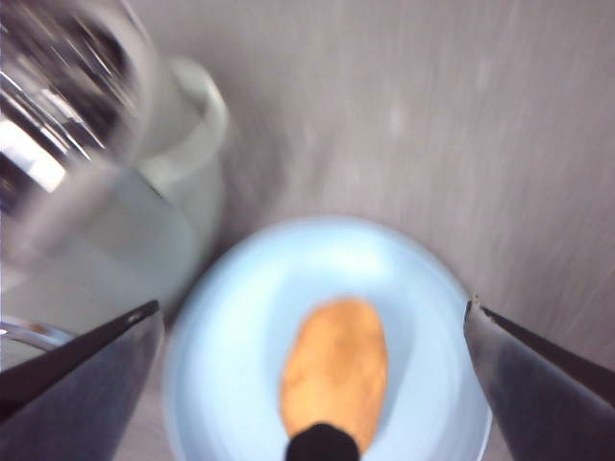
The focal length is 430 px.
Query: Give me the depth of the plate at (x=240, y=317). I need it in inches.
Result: It's 12 inches away.
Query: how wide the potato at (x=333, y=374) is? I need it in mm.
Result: I'd say 57 millimetres.
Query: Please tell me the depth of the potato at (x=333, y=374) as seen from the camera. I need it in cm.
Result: The depth is 23 centimetres.
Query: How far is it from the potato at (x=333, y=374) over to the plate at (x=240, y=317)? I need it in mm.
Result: My estimate is 99 millimetres.
